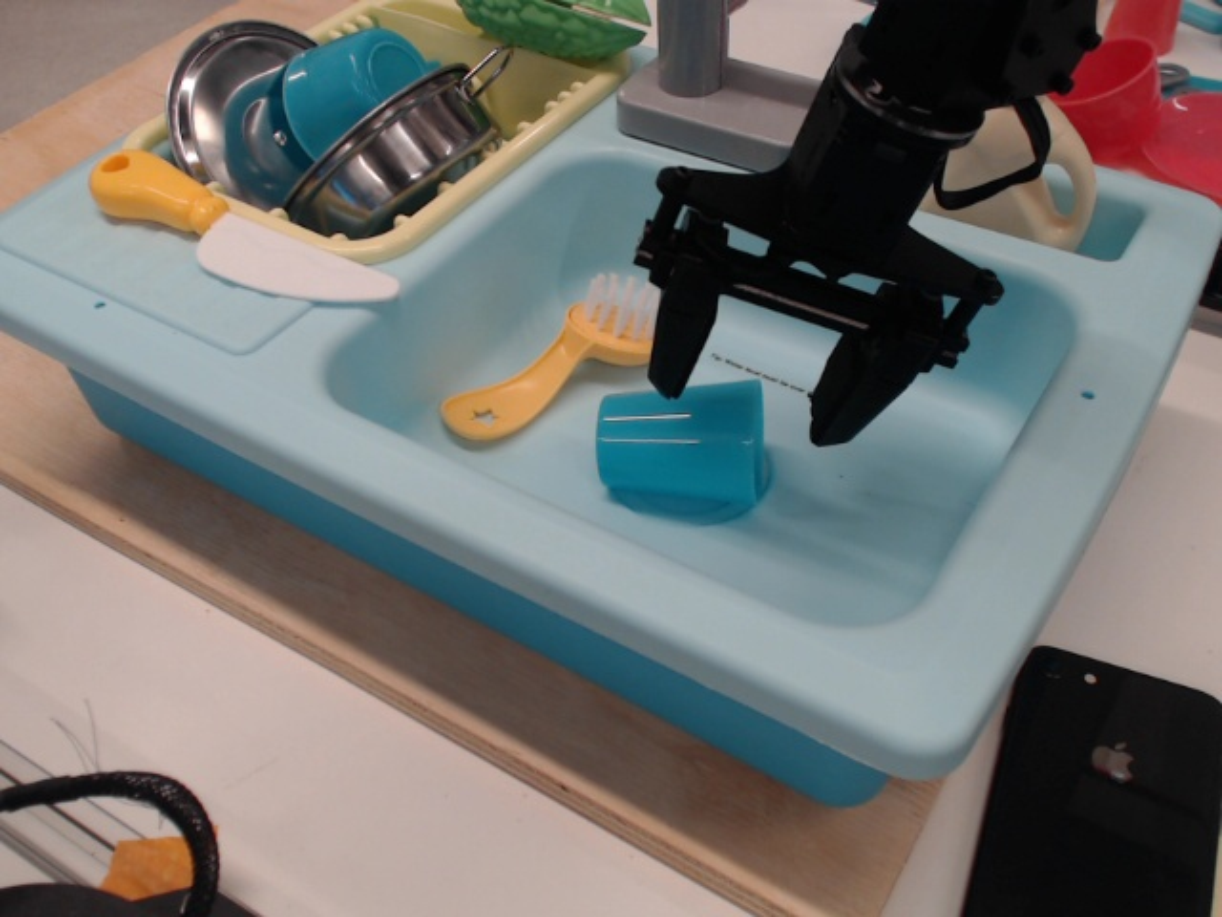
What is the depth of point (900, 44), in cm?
27.7
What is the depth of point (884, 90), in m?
0.284
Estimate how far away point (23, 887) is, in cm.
26.3
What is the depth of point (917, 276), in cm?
31.8
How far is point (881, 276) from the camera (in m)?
0.317
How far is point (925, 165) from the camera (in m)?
0.292
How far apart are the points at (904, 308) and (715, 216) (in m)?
0.061
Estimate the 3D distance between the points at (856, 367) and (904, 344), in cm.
2.4
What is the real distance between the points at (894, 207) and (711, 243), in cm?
5.0
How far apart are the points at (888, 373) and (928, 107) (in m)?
0.083
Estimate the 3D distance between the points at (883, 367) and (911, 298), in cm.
2.1
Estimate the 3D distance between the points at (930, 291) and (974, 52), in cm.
8.3
